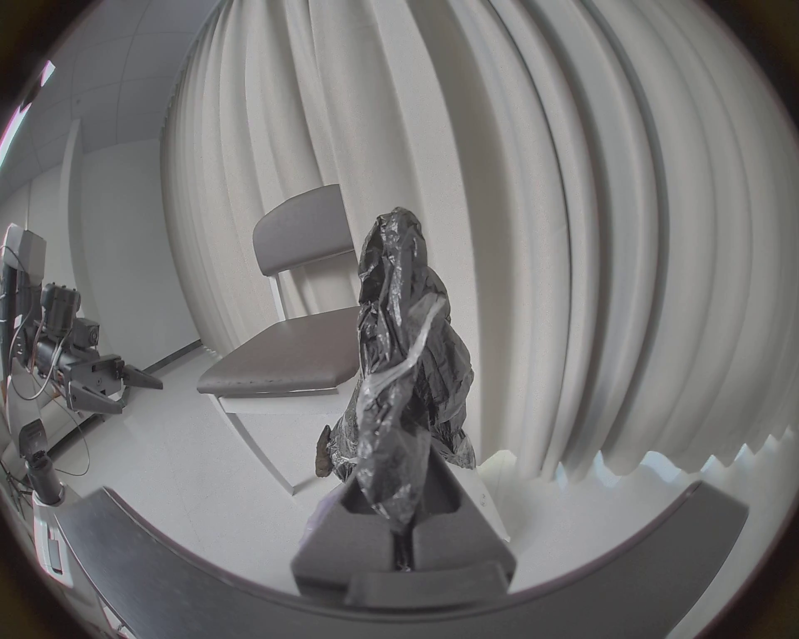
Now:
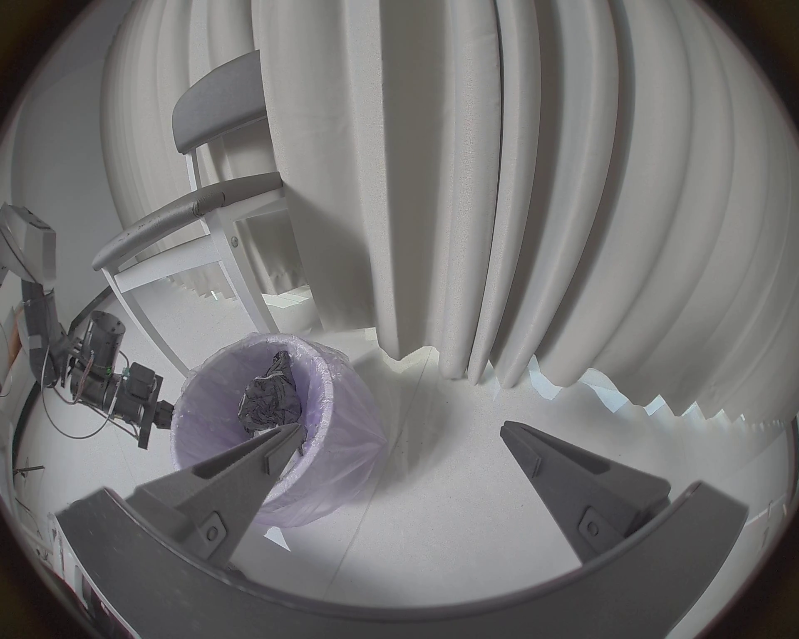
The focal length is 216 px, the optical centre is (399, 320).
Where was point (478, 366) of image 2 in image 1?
[551, 467]
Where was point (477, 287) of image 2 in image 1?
[552, 415]
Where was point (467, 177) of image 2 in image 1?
[546, 342]
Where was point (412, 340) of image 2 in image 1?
[491, 448]
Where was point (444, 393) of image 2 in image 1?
[520, 492]
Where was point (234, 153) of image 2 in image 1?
[314, 278]
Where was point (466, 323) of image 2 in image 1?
[542, 439]
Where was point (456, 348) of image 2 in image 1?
[533, 457]
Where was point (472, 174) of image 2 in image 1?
[550, 341]
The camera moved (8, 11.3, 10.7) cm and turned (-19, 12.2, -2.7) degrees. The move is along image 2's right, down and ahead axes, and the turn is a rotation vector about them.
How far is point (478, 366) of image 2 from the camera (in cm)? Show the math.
Match in image 1: (551, 467)
Lens distortion: too large to triangulate
Depth ≈ 42.0 cm
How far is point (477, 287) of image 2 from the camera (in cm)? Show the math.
Match in image 1: (552, 415)
Lens distortion: too large to triangulate
Depth ≈ 32.0 cm
